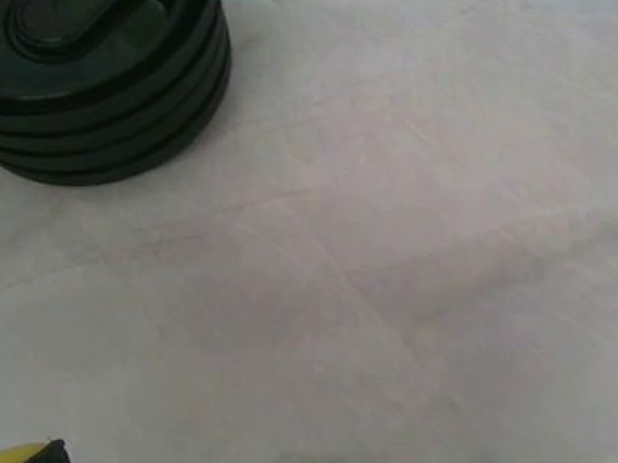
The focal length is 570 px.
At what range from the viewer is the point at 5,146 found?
0.515ft

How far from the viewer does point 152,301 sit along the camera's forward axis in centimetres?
17.4

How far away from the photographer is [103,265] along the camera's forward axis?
178 millimetres

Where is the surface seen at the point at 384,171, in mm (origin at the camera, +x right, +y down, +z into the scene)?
(27, -21, 196)

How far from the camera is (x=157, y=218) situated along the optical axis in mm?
186

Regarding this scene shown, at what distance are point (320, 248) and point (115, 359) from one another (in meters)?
0.07

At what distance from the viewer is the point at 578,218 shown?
0.623ft

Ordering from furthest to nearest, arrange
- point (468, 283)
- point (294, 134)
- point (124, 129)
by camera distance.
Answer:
point (294, 134) > point (468, 283) > point (124, 129)

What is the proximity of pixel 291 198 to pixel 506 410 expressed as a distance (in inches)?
3.75

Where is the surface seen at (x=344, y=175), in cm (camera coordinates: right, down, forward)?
(1.3, -1.9, 19.5)

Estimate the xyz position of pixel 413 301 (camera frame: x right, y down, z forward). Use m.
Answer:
(0.033, 0.022, 0.176)

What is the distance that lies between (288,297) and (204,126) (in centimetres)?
6.0

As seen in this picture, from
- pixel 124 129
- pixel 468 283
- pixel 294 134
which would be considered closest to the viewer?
pixel 124 129

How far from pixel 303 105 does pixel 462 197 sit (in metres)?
0.07

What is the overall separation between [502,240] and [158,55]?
0.394 feet

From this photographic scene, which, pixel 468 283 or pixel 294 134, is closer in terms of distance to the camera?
pixel 468 283

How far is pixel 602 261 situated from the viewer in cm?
18.3

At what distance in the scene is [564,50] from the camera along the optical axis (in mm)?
223

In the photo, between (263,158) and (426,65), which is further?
(426,65)

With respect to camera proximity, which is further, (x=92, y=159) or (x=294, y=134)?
(x=294, y=134)

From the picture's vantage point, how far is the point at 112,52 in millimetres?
166

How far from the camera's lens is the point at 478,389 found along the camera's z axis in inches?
6.46

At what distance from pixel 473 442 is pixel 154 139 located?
5.01 inches
